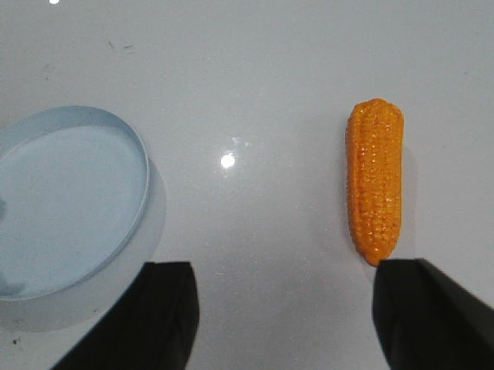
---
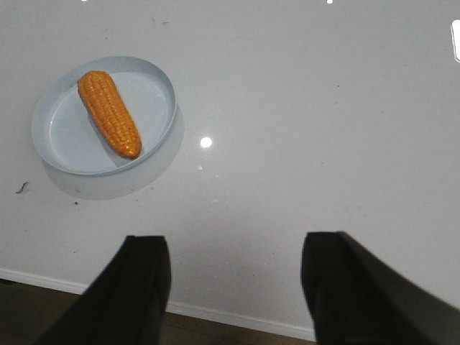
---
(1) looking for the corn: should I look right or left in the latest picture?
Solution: Left
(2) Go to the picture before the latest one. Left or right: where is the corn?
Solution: Right
